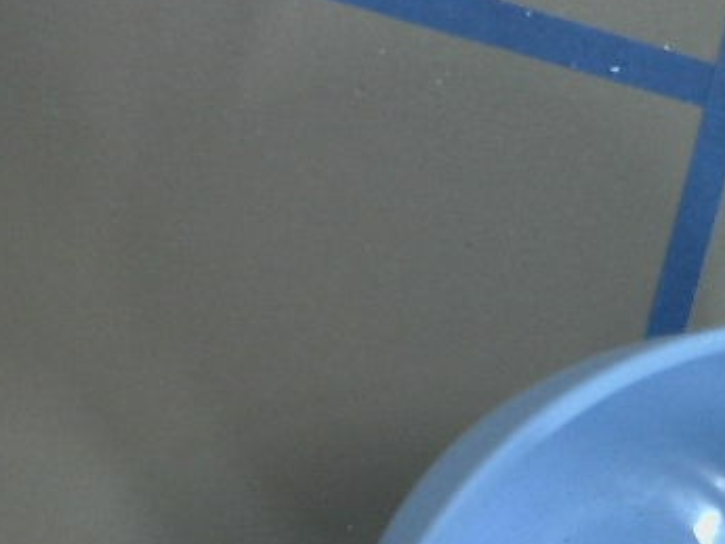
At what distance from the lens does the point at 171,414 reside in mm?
206

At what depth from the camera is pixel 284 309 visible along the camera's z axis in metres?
0.209

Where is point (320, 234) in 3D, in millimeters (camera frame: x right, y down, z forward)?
(-9, -8, 209)

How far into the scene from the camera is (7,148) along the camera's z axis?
7.47 inches

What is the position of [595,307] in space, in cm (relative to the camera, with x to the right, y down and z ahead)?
(5.2, 0.8, 22.8)

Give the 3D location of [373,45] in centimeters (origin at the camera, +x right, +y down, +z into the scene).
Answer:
(0.2, -4.8, 20.6)

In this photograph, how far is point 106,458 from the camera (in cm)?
20.3

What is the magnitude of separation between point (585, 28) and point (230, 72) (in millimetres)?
79

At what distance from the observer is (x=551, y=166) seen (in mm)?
221

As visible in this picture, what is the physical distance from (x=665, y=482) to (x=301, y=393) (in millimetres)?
75

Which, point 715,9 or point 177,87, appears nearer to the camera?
point 177,87

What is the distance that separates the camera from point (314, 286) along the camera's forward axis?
0.690 feet

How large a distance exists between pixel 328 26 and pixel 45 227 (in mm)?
72

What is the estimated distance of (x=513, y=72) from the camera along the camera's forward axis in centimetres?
21.6

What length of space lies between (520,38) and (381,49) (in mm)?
31

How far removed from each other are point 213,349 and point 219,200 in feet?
0.104

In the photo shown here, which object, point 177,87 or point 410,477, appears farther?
point 410,477

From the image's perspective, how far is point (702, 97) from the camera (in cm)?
22.8

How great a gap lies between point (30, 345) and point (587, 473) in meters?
0.115

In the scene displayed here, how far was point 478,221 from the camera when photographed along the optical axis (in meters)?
0.218

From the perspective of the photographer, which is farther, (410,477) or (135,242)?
(410,477)
